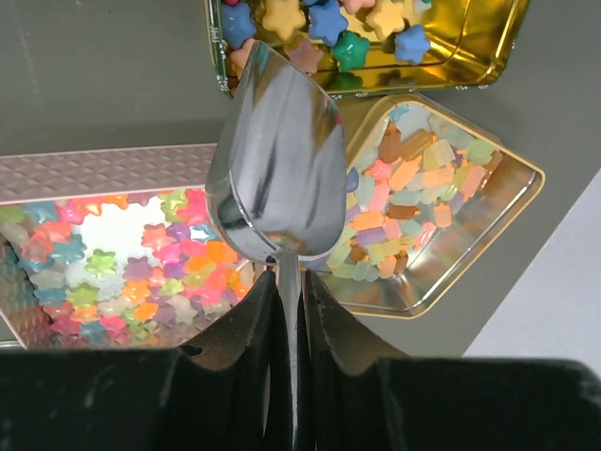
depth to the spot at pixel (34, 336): 0.27 meters
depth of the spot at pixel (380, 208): 0.33 meters
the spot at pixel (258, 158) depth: 0.14 meters
